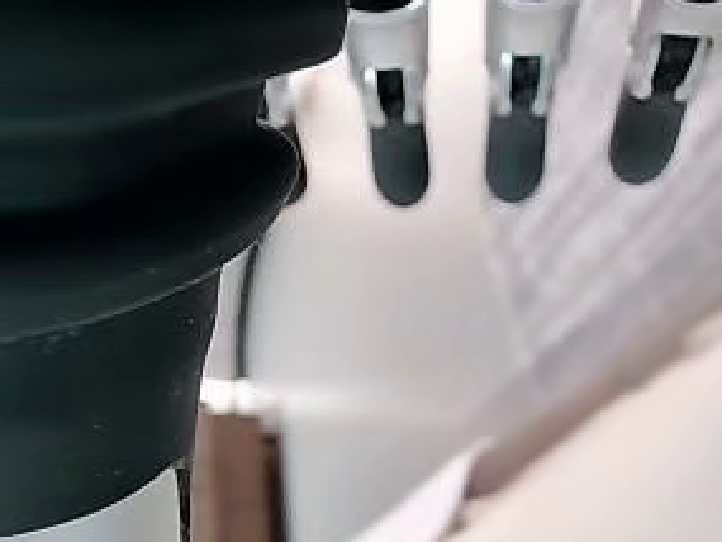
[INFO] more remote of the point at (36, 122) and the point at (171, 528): The point at (171, 528).
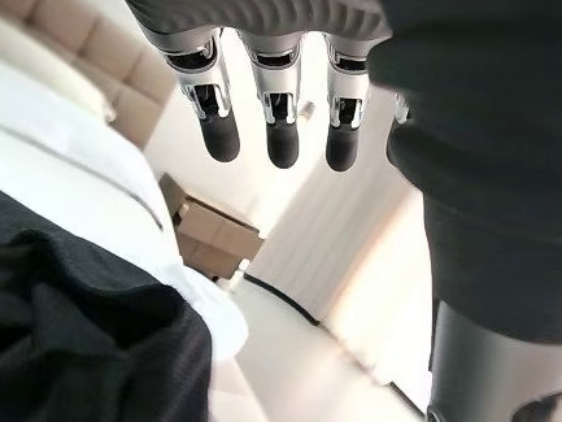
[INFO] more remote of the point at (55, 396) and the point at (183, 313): The point at (183, 313).
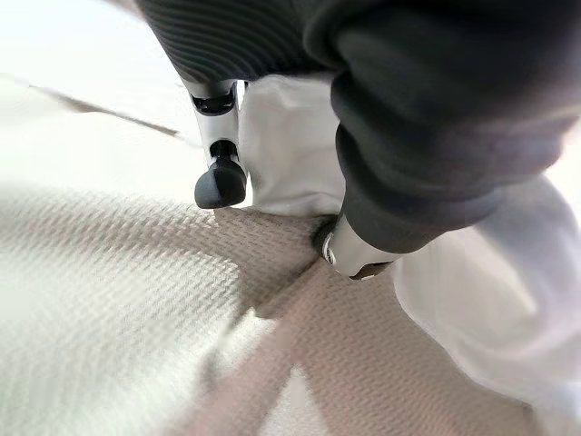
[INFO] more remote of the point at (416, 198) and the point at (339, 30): The point at (416, 198).
